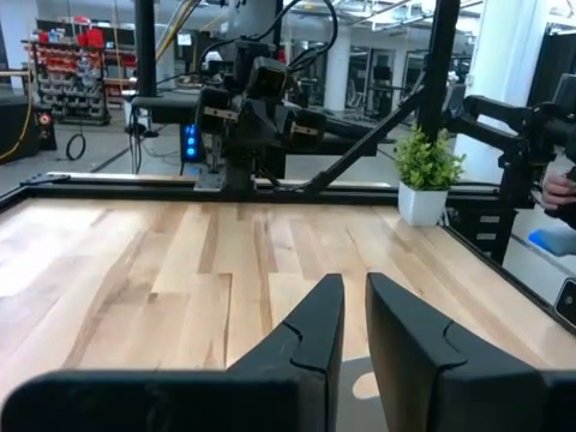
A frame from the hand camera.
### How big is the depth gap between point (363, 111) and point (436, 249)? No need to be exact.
3.79 metres

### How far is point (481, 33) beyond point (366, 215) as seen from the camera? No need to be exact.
2.57 metres

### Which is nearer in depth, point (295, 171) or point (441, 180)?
Point (441, 180)

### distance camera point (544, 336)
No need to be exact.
0.39 metres

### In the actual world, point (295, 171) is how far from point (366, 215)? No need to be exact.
0.49 metres

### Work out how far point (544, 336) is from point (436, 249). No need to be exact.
0.22 metres

